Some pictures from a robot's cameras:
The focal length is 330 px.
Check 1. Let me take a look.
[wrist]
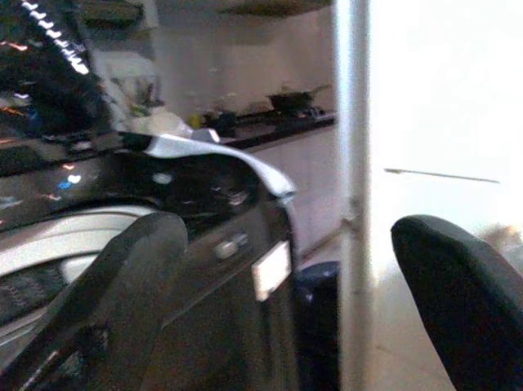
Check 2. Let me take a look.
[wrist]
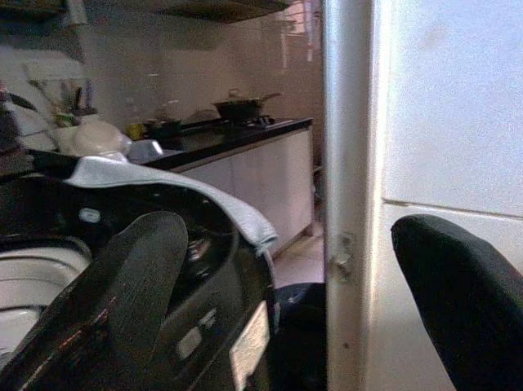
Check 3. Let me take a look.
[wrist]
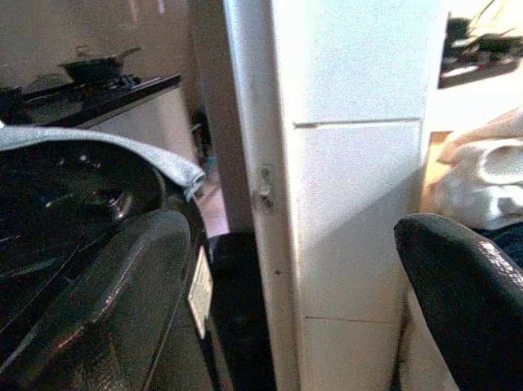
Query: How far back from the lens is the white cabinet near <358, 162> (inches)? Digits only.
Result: 13.1
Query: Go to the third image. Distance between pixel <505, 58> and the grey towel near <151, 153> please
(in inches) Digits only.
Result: 30.0
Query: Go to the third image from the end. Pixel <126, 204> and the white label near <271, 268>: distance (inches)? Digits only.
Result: 12.7
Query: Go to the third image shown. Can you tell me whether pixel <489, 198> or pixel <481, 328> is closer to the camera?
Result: pixel <481, 328>
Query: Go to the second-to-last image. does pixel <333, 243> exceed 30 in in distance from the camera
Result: No.
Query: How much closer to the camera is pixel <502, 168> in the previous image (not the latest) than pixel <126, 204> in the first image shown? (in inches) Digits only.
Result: 13.0
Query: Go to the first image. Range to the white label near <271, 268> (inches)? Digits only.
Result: 15.7
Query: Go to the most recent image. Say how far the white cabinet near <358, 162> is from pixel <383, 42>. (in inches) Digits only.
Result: 4.4
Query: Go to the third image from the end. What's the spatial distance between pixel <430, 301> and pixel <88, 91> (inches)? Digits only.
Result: 23.1
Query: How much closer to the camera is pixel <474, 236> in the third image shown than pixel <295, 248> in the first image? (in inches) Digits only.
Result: 14.1
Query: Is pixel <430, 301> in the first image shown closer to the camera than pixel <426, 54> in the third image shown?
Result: Yes.
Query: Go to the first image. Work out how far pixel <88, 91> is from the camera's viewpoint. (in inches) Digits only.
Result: 20.9
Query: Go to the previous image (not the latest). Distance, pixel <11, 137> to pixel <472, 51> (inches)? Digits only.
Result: 20.0
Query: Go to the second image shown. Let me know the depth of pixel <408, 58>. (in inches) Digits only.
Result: 10.3
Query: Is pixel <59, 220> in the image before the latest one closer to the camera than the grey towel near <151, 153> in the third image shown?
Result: No.
